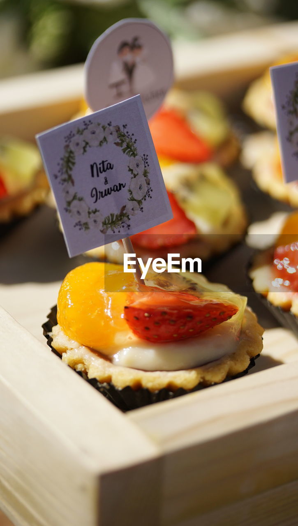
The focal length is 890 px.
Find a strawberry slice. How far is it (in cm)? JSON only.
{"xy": [174, 315], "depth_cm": 25.5}
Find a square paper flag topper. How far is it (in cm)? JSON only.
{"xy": [106, 176], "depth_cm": 26.0}
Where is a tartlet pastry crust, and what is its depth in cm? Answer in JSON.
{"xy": [161, 378], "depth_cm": 26.0}
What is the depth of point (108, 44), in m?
0.315
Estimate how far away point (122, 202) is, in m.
0.263
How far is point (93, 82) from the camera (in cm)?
31.4
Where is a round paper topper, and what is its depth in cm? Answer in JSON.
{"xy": [129, 65], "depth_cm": 32.7}
